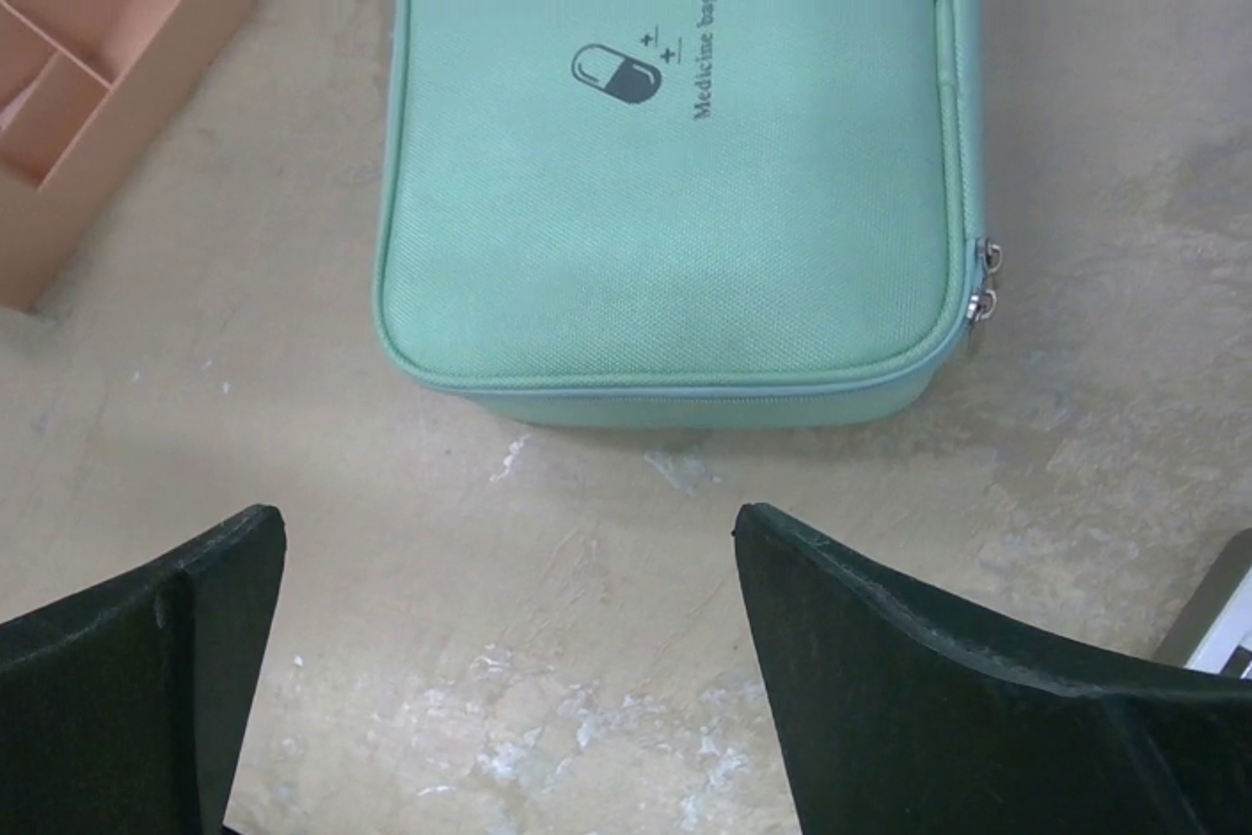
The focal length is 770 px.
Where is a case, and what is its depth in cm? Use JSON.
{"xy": [688, 249], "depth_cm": 27.8}
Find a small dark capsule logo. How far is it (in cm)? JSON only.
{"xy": [620, 75], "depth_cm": 29.8}
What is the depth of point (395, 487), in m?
0.409
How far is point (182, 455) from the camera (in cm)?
46.1
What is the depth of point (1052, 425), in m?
0.313
